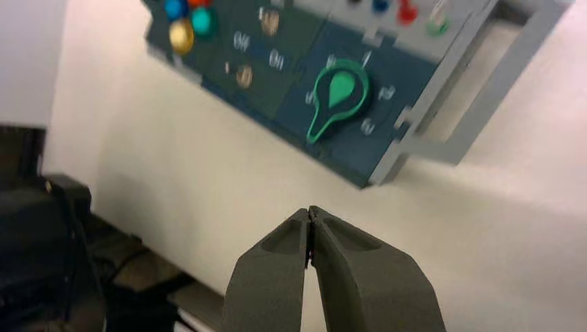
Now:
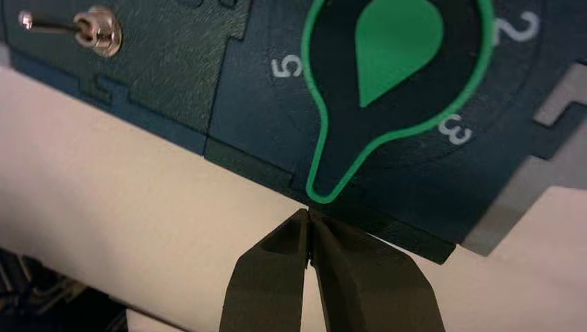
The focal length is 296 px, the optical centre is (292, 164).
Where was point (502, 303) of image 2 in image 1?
[474, 263]
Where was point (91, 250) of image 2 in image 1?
[182, 228]
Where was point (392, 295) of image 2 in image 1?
on the gripper
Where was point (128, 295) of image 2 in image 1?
[197, 269]
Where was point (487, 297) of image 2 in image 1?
[463, 257]
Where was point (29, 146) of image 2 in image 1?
[168, 151]
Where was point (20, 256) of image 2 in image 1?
[129, 235]
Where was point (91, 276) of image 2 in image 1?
[174, 252]
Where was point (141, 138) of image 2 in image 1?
[241, 144]
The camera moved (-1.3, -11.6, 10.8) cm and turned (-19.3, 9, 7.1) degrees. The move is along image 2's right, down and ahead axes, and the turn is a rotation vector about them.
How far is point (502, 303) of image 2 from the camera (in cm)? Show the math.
In image 1: (474, 263)
Lens distortion: small
Corrected for the turn = (474, 263) rotated by (19.3, -9, -7.1) degrees = (413, 139)
Parallax in y = 139 - 303 = -164 px
Pixels from centre = 139 - 164 = -25 px
Depth = (focal length * move down - pixels from centre * move ahead) / parallax = (296 * (-11.6) - (-25) * 10.8) / (-164) = (-3433.6 - (-270)) / (-164) = -3163.6 / (-164) = 19.3 cm
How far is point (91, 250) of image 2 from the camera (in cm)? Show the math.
In image 1: (182, 228)
Lens distortion: small
Corrected for the turn = (182, 228) rotated by (19.3, -9, -7.1) degrees = (132, 145)
Parallax in y = 145 - 250 = -105 px
Pixels from centre = 145 - 164 = -19 px
Depth = (focal length * move down - pixels from centre * move ahead) / parallax = (296 * (-11.6) - (-19) * 10.8) / (-105) = (-3433.6 - (-205.2)) / (-105) = -3228.4 / (-105) = 30.7 cm
